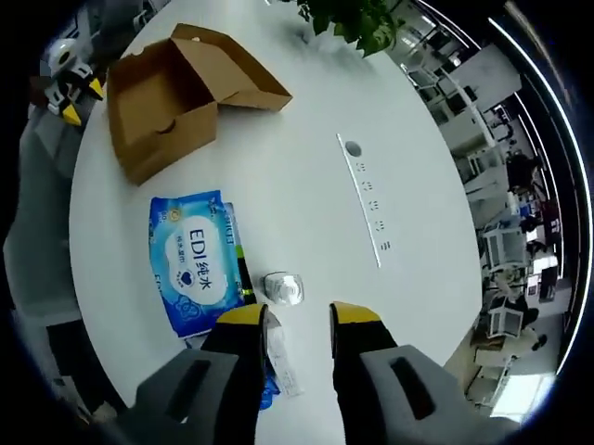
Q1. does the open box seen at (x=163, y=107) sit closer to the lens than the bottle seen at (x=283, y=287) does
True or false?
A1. false

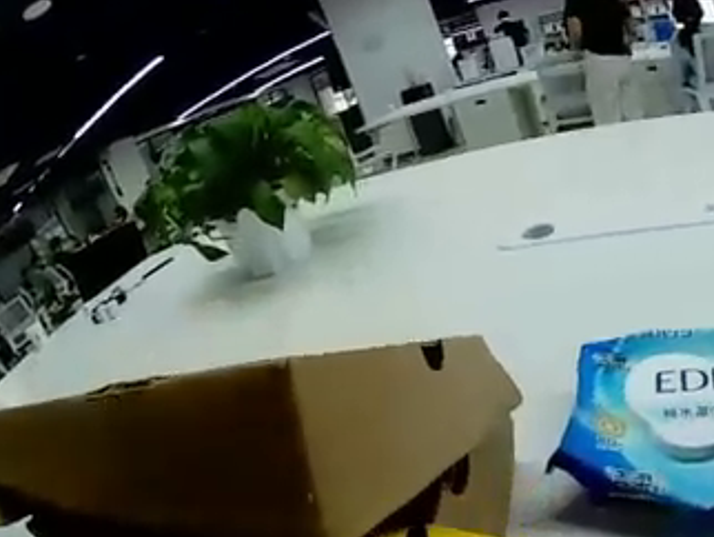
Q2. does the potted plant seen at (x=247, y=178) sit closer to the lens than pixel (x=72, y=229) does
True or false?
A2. true

